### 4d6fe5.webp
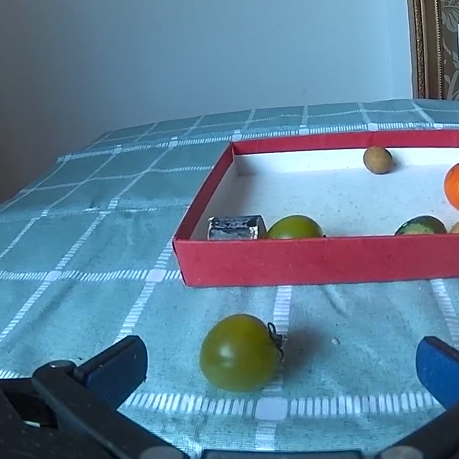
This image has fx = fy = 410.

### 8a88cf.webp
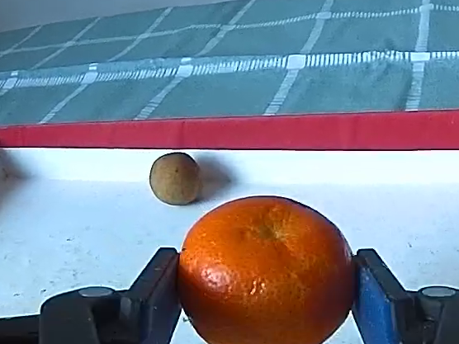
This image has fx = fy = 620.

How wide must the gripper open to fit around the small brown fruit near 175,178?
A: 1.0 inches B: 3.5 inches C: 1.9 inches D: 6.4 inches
A

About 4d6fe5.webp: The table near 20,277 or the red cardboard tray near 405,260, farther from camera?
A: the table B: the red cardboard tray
A

